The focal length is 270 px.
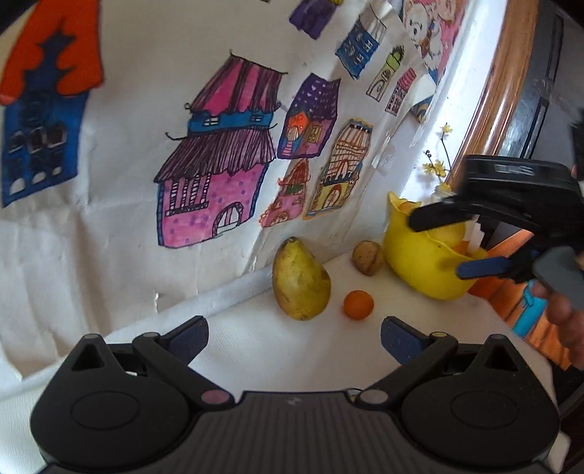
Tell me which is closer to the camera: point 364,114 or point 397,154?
point 364,114

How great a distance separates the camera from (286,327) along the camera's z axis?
23.5 cm

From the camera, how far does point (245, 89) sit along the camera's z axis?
11.7 cm

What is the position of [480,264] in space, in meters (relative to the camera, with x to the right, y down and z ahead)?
(0.175, 0.011, 0.211)

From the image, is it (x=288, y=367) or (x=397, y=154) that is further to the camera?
(x=397, y=154)

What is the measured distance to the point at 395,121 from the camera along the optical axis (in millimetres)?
275

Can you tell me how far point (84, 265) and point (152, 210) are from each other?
0.044 meters

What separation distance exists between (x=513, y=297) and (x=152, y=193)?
865 millimetres

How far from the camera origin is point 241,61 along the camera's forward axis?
103mm

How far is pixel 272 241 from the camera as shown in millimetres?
223

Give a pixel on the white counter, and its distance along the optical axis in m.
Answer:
(298, 350), 0.217 m

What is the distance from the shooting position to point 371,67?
0.179 metres

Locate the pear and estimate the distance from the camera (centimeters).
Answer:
[300, 279], 22.6 centimeters

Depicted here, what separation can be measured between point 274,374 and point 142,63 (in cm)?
20.5

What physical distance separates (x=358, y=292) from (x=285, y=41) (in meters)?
0.241

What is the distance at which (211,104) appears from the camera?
10.9 cm

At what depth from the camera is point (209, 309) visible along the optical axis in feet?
0.673

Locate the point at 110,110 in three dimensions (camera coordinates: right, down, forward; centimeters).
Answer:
(-6.9, -5.4, 7.4)

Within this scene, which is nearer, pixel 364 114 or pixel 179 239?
pixel 179 239
